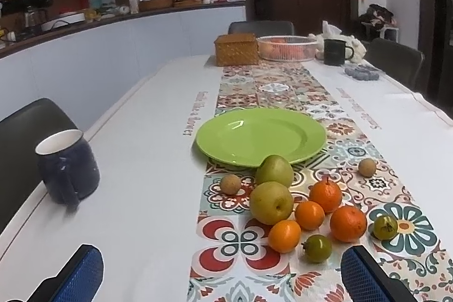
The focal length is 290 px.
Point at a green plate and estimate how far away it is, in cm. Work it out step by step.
Pixel: (242, 137)
Endpoints: (196, 142), (324, 130)
Size in pixels = sqrt((324 - 196)^2 + (142 - 130)^2) = 129 px
True size ≈ 21.9 cm
Depth = focal length * true size / size in pixels = 290 * 21.9 / 129 = 49.2 cm
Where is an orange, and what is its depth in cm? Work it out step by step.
Pixel: (284, 237)
Endpoints: (279, 252), (290, 219)
Size in pixels = sqrt((290 - 279)^2 + (252 - 219)^2) = 35 px
True size ≈ 3.5 cm
Depth = focal length * true size / size in pixels = 290 * 3.5 / 35 = 29.0 cm
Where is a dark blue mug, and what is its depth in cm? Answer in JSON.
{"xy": [66, 162], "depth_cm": 35.6}
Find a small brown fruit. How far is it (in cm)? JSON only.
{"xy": [231, 182], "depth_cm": 37.0}
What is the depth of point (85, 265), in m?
0.092
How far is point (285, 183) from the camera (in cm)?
35.2
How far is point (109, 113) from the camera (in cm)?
71.5
